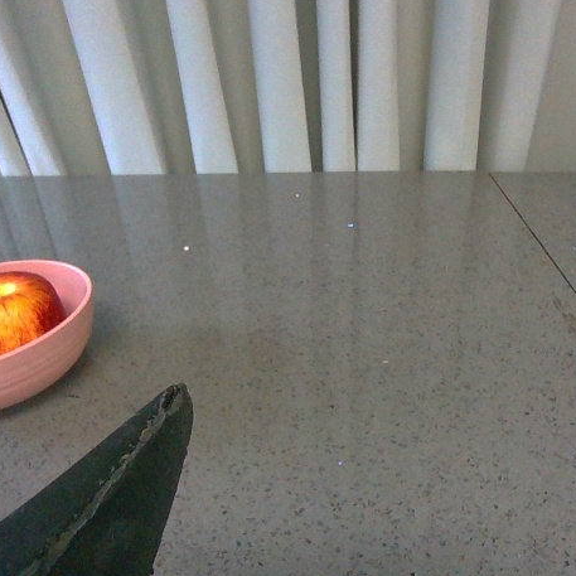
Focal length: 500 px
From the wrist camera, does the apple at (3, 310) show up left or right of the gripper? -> left
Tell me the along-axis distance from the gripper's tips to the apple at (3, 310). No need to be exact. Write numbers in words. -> eighteen centimetres
